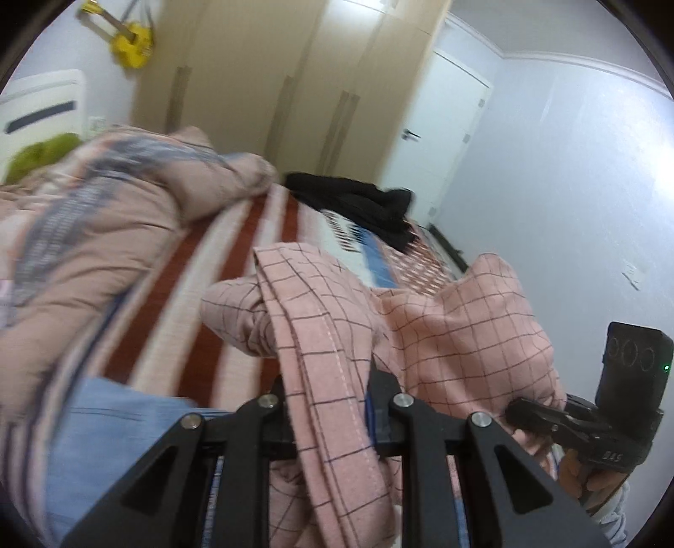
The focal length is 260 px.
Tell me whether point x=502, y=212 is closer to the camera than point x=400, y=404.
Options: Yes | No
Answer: No
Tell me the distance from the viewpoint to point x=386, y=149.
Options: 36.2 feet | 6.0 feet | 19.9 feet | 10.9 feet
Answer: 6.0 feet
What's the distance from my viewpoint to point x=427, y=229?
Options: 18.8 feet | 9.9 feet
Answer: 9.9 feet
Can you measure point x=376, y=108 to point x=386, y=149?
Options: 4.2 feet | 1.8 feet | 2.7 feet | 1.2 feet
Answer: 1.2 feet
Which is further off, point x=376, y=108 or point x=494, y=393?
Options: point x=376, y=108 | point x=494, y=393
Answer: point x=376, y=108
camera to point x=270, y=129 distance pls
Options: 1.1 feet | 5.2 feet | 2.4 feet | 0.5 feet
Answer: 5.2 feet
